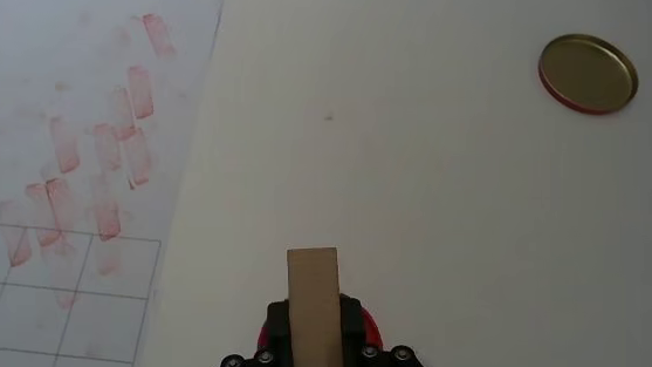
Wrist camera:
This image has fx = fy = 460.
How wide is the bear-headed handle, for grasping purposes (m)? Not in view.
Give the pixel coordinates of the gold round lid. (587, 73)
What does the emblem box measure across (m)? Emblem box not visible.
